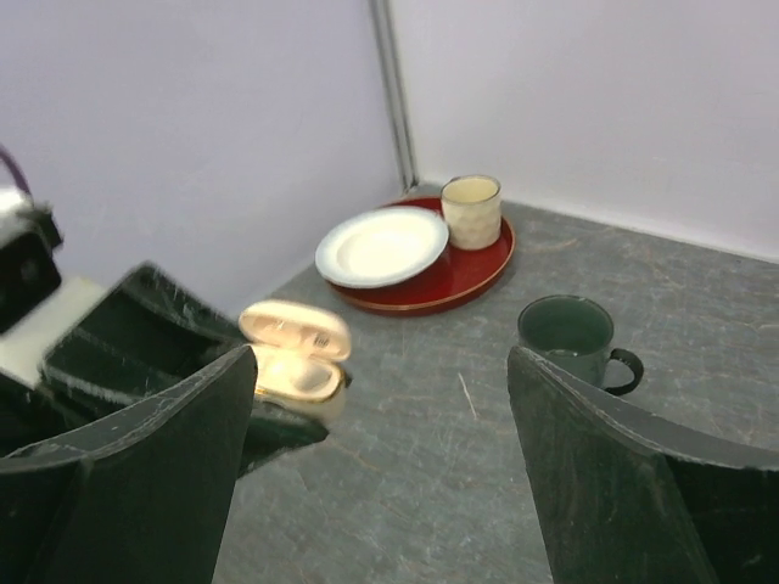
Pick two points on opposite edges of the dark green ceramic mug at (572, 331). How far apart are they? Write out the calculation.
True span ≈ 12.6 cm
Endpoints: (528, 305), (643, 374)
Span in pixels = √((643 - 528)² + (374 - 305)²) = 134 px
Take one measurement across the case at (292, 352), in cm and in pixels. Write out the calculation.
True span ≈ 4.6 cm
Endpoints: (286, 408), (298, 303)
Span in pixels = √((298 - 286)² + (408 - 303)²) = 106 px
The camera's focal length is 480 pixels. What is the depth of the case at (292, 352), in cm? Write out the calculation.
Depth = focal length · true span / span in pixels = 480 · 4.6 / 106 = 20.8 cm
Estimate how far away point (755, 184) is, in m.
0.601
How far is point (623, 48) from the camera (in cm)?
61.3
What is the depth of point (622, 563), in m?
0.079
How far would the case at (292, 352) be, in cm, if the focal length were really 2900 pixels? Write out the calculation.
Depth = focal length · true span / span in pixels = 2900 · 4.6 / 106 = 125.8 cm
